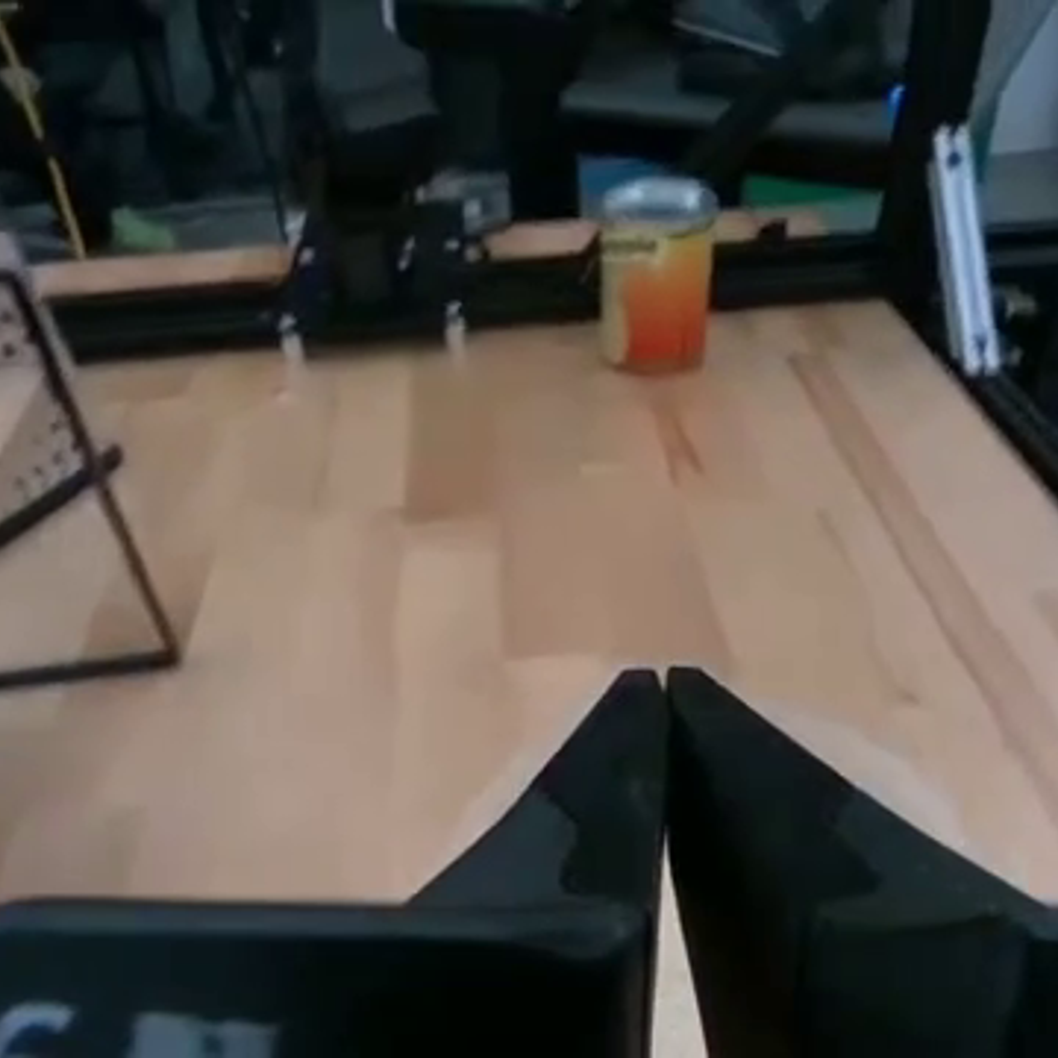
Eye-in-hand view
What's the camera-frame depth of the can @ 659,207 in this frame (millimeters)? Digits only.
535

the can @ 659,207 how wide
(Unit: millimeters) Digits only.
63

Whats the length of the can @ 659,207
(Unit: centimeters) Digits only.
11.3

